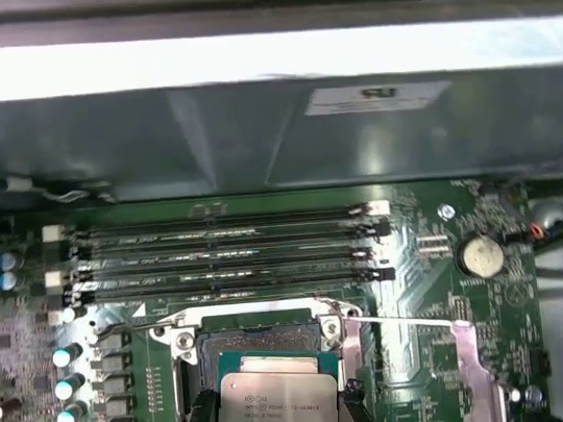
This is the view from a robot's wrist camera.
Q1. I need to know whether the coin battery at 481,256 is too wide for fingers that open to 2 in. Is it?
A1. nope

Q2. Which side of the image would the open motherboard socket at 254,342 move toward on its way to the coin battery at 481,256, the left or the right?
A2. right

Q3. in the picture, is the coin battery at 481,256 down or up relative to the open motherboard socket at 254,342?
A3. up

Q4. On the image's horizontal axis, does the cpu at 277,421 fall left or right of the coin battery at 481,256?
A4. left

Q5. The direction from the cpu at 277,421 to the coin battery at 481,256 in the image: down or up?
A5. up

